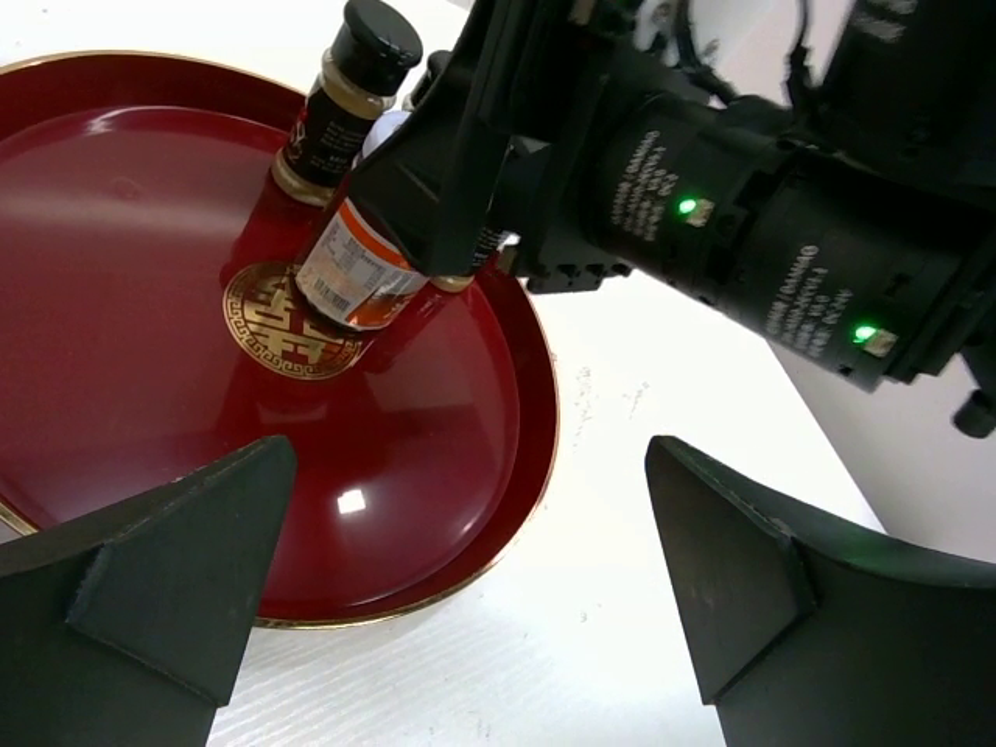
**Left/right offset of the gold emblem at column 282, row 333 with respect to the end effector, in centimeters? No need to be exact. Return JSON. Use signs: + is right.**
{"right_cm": -9}

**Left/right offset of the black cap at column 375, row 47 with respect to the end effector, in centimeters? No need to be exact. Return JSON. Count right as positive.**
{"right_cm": -5}

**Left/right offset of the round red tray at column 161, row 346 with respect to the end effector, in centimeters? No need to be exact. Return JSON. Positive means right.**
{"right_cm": -13}

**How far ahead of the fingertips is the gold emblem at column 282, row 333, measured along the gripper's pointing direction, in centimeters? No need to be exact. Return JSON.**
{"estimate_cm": 12}

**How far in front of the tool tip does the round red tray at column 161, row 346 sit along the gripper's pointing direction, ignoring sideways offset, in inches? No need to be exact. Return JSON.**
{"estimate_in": 4}

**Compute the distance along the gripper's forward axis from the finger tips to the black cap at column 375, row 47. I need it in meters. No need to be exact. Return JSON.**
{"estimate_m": 0.21}

